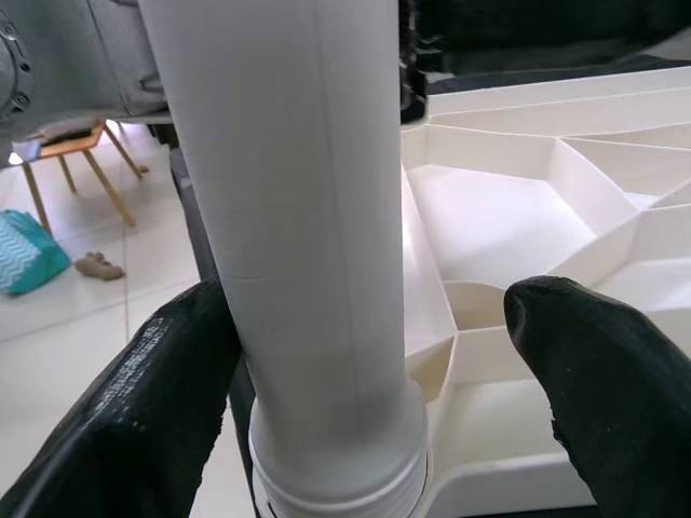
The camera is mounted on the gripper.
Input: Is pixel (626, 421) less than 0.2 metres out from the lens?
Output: yep
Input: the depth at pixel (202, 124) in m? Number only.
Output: 0.064
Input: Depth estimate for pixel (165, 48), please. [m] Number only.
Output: 0.063
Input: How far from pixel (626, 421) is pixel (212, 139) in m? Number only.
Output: 0.074
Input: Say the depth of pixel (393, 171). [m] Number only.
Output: 0.074
